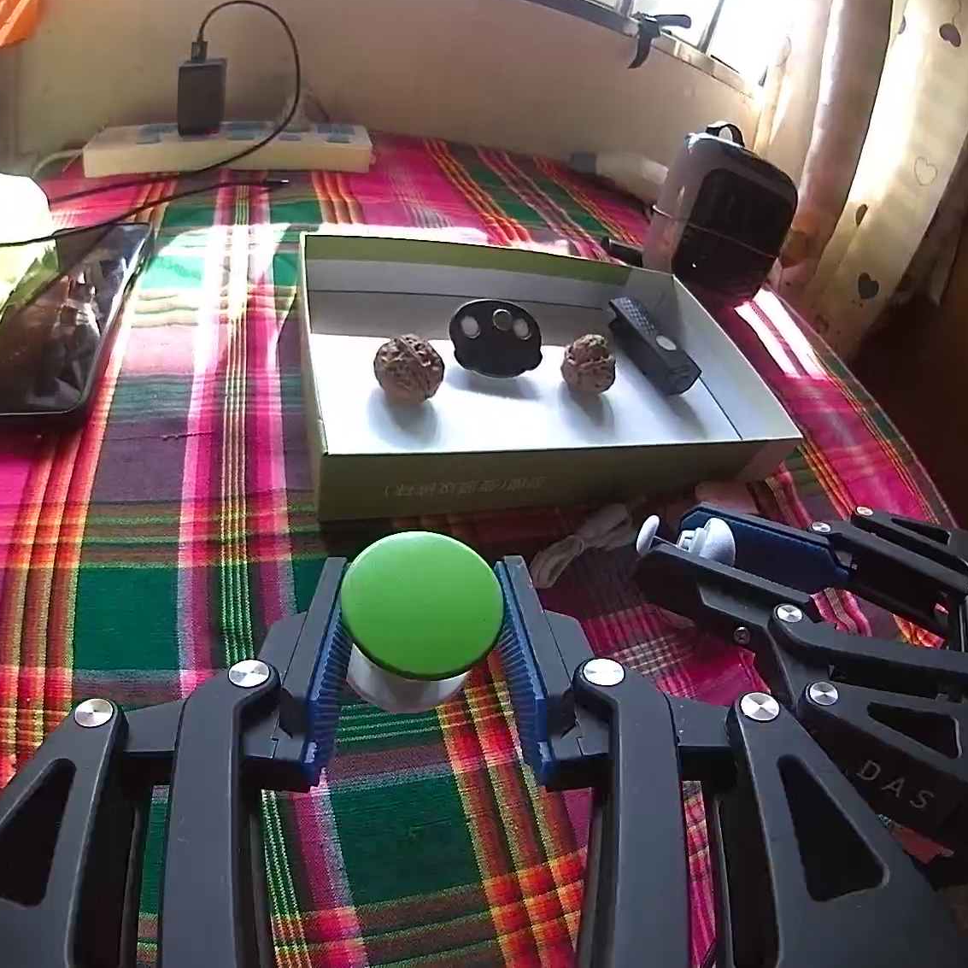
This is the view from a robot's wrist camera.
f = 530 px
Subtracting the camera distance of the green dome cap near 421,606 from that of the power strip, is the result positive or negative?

positive

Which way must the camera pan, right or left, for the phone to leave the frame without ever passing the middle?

right

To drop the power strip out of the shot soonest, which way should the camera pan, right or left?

right

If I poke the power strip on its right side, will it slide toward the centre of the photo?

no

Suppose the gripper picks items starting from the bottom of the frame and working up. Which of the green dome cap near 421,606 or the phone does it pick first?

the green dome cap

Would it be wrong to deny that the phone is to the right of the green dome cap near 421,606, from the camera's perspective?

no

